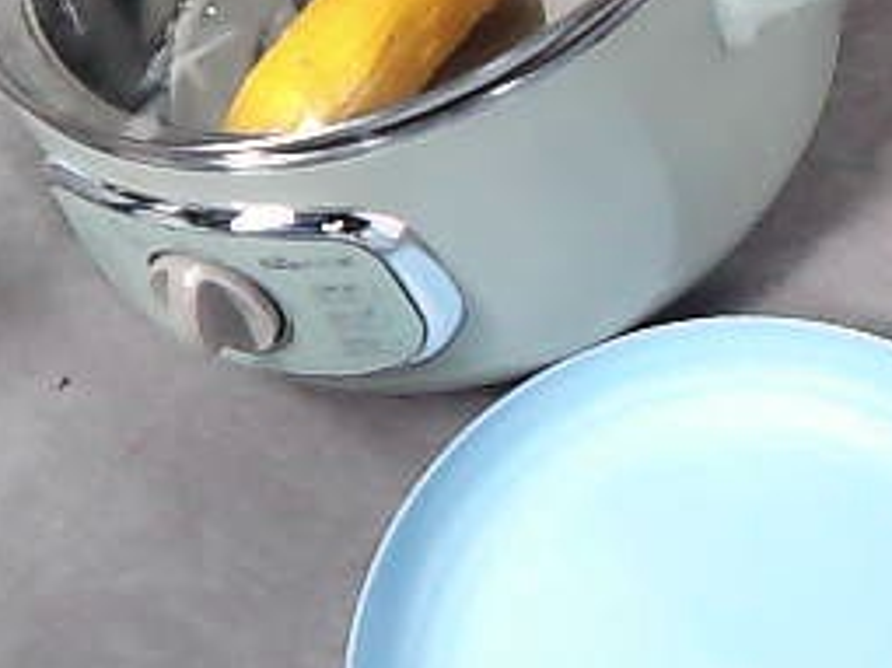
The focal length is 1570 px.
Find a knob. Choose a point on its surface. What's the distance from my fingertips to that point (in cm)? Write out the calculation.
Where the fingertips would meet: pixel (453, 613), depth ≈ 13.4 cm
Knob: pixel (211, 306), depth ≈ 42.6 cm
Ahead = object depth − fingertip depth = 42.6 − 13.4 = 29.2 cm
Right of the fingertips ≈ -6.6 cm
Down from the fingertips ≈ -2.7 cm
Distance = √(ahead² + right² + down²) = √(29.2² + (-6.6)² + (-2.7)²) = 30.1 cm
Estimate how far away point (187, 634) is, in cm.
47.5
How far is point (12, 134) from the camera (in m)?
0.61
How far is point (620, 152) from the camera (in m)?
0.40
